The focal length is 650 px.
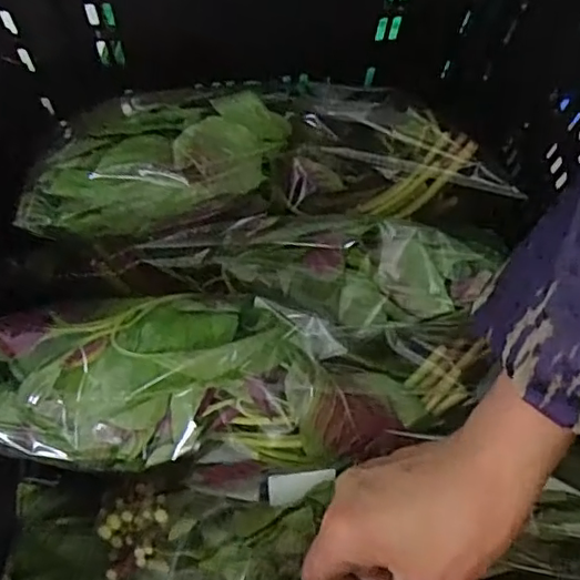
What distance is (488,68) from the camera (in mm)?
504

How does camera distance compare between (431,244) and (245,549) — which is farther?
(431,244)

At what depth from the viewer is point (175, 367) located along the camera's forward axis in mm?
310

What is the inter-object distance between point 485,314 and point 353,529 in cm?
10.8

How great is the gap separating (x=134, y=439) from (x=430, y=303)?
0.167m

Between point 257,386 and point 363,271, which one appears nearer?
point 257,386

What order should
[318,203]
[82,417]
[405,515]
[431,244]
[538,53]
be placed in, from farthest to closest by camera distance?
1. [538,53]
2. [318,203]
3. [431,244]
4. [82,417]
5. [405,515]

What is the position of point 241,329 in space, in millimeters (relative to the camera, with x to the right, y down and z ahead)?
(-25, 21, 335)

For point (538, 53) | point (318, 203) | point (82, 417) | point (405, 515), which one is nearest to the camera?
point (405, 515)

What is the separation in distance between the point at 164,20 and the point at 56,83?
0.310 ft

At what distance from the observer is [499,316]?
10.46 inches

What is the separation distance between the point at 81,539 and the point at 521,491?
242 mm

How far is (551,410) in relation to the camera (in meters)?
0.245

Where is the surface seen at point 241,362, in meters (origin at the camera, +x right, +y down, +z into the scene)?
(-0.025, 0.036, 0.326)

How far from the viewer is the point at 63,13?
1.341 feet

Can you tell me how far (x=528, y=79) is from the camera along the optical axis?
50.8 centimetres

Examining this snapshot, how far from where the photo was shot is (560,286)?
23.9 centimetres

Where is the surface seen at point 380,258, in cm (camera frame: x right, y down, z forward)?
(5.1, -1.7, 36.6)

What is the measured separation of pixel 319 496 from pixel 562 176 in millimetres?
256

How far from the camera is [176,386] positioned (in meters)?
0.313

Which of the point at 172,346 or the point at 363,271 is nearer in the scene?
the point at 172,346

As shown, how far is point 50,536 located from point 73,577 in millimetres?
47

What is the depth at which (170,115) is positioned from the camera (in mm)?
362
